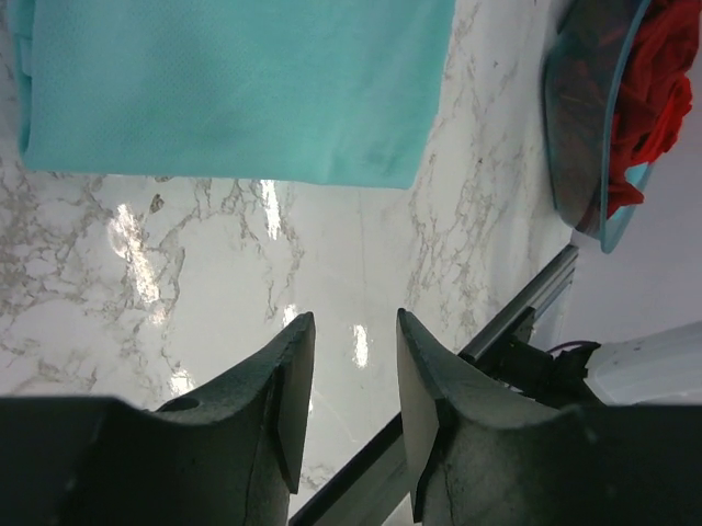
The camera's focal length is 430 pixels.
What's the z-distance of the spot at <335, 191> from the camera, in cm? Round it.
around 27 centimetres
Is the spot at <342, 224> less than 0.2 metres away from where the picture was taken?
no
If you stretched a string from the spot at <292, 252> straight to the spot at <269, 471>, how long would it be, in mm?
around 187 millimetres
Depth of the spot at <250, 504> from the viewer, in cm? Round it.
around 7 centimetres
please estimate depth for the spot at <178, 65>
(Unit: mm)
around 165 millimetres
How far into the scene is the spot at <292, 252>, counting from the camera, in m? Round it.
around 0.26 metres
